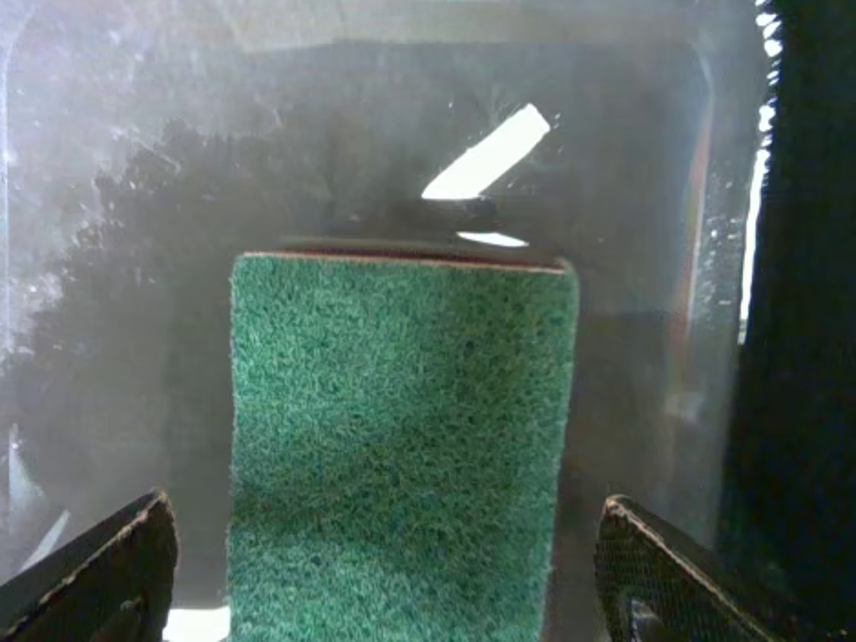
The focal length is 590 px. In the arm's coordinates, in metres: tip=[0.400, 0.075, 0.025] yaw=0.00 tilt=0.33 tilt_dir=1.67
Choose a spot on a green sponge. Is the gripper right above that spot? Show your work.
Green sponge: pixel (398, 440)
Going straight down, the gripper lands at: (382, 528)
Gap right in the image ≈ 0.003 m
Gap up in the image ≈ 0.015 m
Image right, in the arm's axes = (cos(yaw), sin(yaw)) = (cos(0.00), sin(0.00)) = (1.000, 0.000)
Image up, in the arm's axes = (-sin(yaw), cos(yaw)) = (0.000, 1.000)
Move = gap right × image right + gap up × image up = 0.003 × (1.000, 0.000) + 0.015 × (0.000, 1.000) = (0.003, 0.015) m
Goal = tip + move = (0.400, 0.075) + (0.003, 0.015) = (0.403, 0.090) m
Length of the move = √(0.003² + 0.015²) = 0.015 m
Lined up (within 0.02 m)? 0.015 < 0.02, so yes
